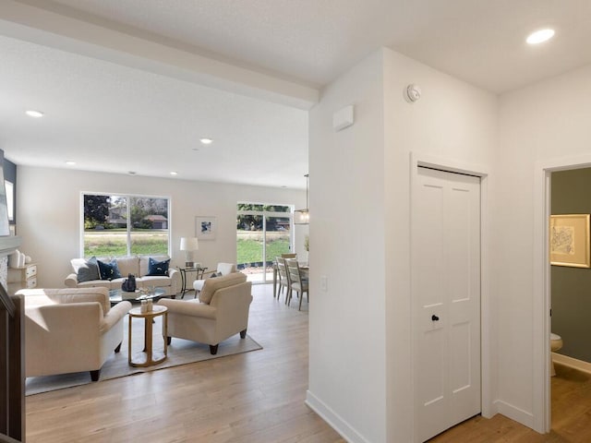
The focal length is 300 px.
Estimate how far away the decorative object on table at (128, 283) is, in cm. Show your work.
Edges: (130, 273), (130, 292)
Physical span ≈ 29.4 cm
Span in the image = 292 - 273 = 19 px
Distance = focal length * physical span / span in the image = 300 * 29.4 / 19 = 464.2 cm
